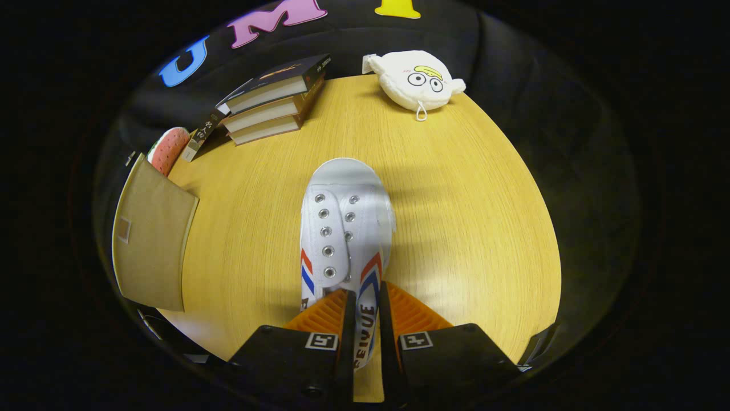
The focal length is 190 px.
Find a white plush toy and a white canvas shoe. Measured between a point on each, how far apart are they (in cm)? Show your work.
White plush toy: at (416, 80), depth ≈ 22.5 cm
White canvas shoe: at (345, 228), depth ≈ 15.5 cm
Gap in the image plane ≈ 28.3 cm
Depth gap = 22.5 - 15.5 = 7.0 cm
Distance = sqrt(gap in the image plane^2 + depth gap^2) = sqrt(28.3^2 + 7.0^2) = 29.2 cm
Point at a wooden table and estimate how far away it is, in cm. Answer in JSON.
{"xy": [467, 228], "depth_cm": 19.2}
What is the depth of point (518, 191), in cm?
20.1
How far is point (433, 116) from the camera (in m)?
0.28
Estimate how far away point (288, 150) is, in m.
0.28
